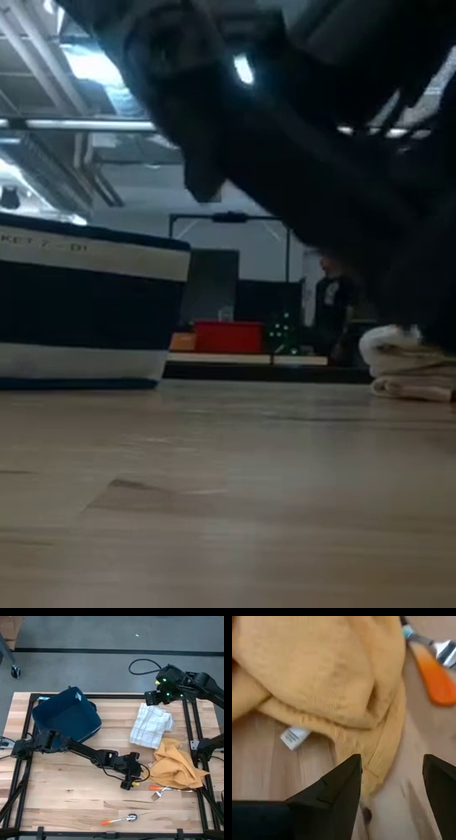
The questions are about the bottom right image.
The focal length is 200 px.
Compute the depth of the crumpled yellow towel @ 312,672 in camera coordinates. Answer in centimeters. 12 centimeters
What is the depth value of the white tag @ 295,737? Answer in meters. 0.15 meters
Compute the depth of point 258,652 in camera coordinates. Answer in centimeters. 15 centimeters
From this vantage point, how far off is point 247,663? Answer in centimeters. 15 centimeters
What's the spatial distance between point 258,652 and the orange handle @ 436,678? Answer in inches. 5 inches
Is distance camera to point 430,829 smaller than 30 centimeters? yep
